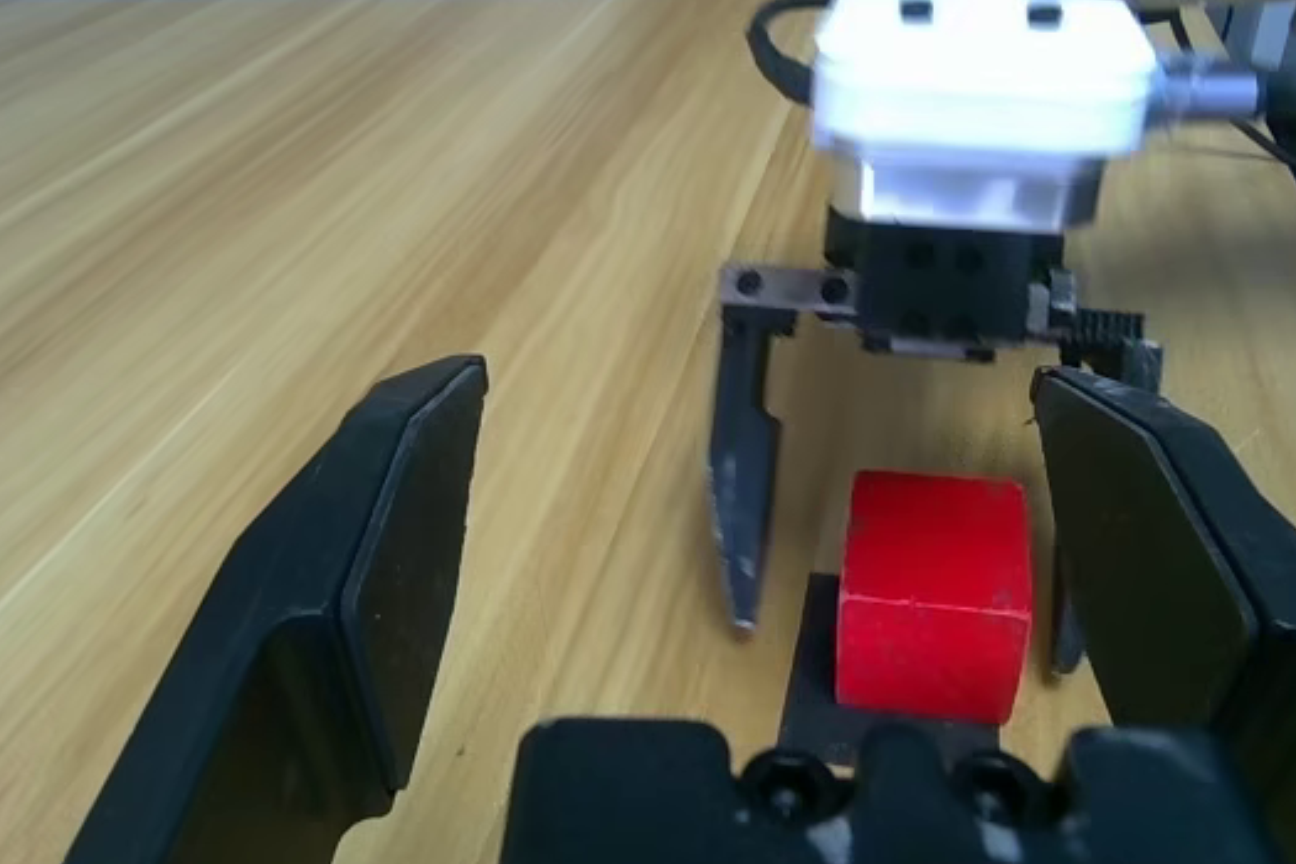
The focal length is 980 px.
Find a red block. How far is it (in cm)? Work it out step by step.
Position in the image: (934, 583)
Edges: (925, 714), (947, 478)
Size in pixels = √((947 - 925)² + (714 - 478)²) = 237 px
Physical size ≈ 5.4 cm
Depth = focal length · physical size / size in pixels = 980 · 5.4 / 237 = 22.3 cm
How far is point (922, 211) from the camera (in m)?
0.16
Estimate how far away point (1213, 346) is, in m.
0.33
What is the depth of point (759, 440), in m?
0.25
